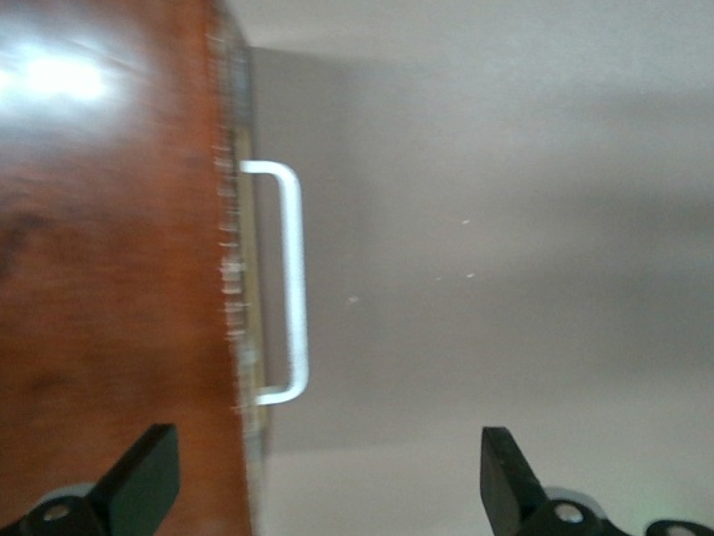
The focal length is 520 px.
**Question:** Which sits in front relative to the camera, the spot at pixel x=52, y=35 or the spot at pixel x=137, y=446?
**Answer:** The spot at pixel x=137, y=446

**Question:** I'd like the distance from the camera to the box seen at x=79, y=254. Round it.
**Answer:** Roughly 27 cm

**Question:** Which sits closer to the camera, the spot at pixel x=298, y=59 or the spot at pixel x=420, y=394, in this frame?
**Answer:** The spot at pixel x=298, y=59

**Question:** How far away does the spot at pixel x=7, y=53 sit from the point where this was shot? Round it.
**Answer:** Roughly 24 cm

